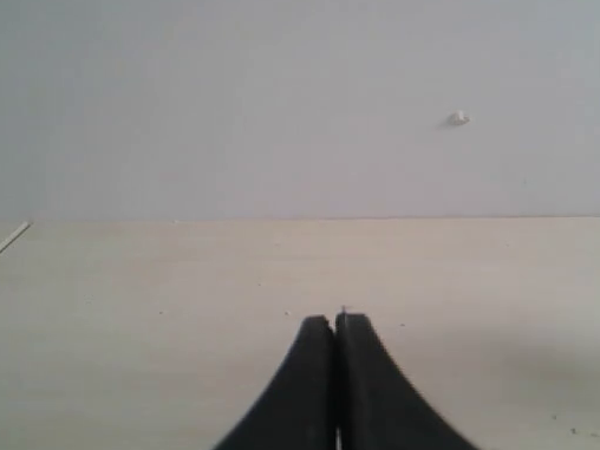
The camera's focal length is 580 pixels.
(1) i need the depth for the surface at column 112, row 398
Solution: Somewhere near 44.1 centimetres.
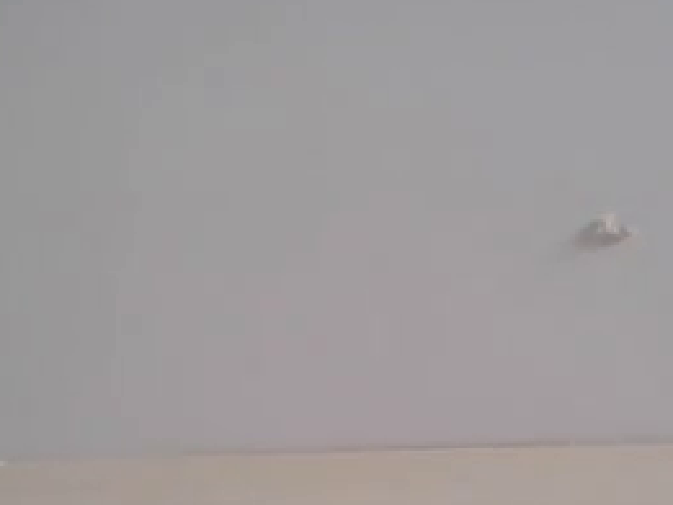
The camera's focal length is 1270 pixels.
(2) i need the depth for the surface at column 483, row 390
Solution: Somewhere near 69.9 centimetres.
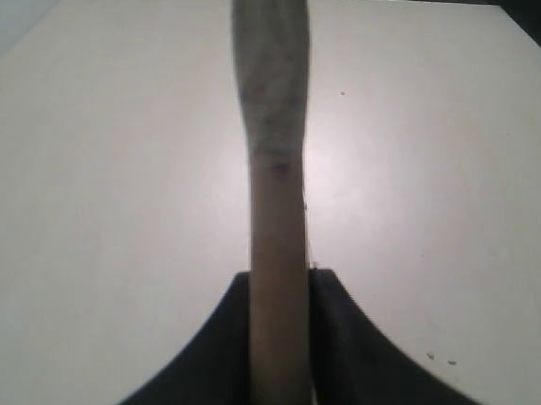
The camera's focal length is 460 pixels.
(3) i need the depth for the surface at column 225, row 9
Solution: Somewhere near 70.1 centimetres.
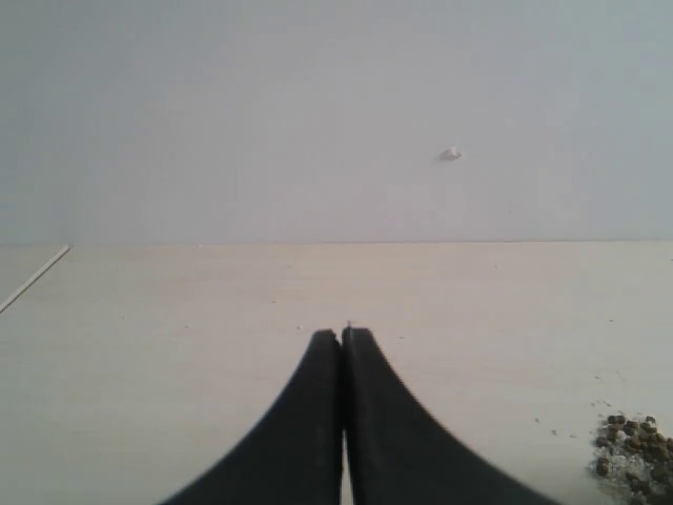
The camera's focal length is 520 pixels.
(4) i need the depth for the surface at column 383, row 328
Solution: Somewhere near 52.1 centimetres.
